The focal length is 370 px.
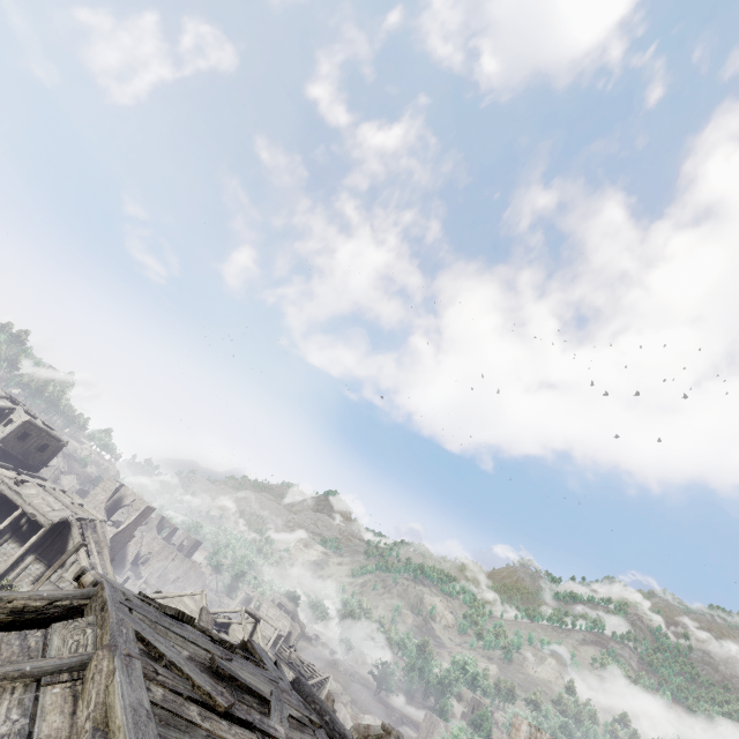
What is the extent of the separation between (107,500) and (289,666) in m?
34.3

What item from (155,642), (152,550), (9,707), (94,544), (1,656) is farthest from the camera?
(152,550)

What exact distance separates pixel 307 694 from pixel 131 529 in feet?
168

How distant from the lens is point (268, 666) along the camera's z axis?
903cm

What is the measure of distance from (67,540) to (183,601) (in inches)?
422

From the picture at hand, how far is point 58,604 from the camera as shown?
6.26 meters

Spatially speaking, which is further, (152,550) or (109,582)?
(152,550)

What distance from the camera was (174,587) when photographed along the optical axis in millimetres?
69000

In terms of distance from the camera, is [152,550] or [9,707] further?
[152,550]

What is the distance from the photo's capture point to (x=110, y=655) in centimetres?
466

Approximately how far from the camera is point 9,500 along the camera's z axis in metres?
27.4

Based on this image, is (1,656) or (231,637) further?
(231,637)

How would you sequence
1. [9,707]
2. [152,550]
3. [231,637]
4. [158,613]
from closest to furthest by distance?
[9,707]
[158,613]
[231,637]
[152,550]

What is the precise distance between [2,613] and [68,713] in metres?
3.23

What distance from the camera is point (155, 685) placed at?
484 cm

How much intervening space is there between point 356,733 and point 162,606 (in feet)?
95.0

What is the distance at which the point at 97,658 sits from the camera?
459cm

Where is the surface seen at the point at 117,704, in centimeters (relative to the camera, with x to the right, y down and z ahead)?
(-265, 352, 388)

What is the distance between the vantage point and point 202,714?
4.99 metres

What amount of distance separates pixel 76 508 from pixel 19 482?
5383mm

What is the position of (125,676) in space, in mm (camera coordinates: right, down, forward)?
(-2876, 3610, 4352)

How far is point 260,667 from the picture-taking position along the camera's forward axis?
8.51 metres

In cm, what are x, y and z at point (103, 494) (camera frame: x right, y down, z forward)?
(-3399, 1600, 4719)
